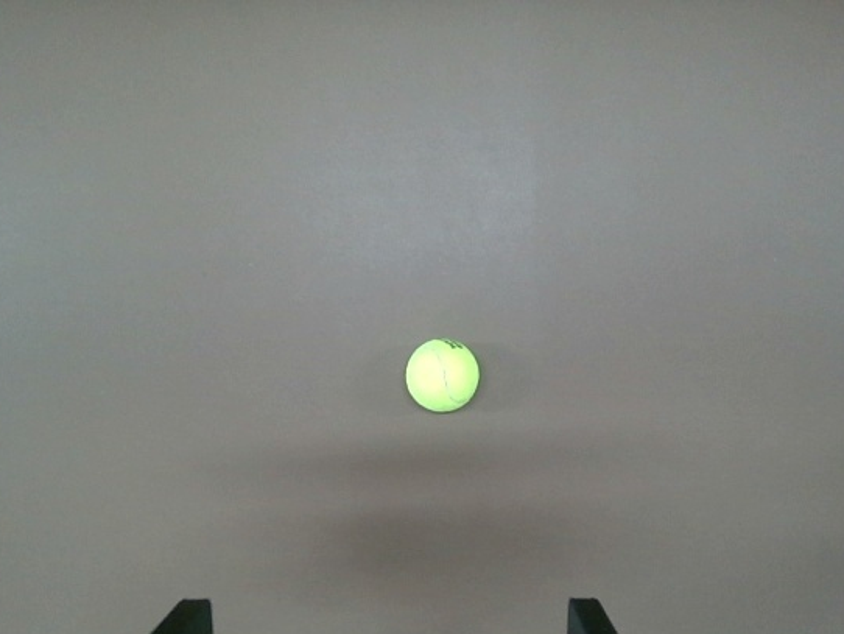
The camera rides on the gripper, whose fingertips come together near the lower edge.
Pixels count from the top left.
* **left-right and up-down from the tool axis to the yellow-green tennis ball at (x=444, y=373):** right: 2.2 cm; up: 3.7 cm
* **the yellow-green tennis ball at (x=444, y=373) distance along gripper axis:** 36.3 cm
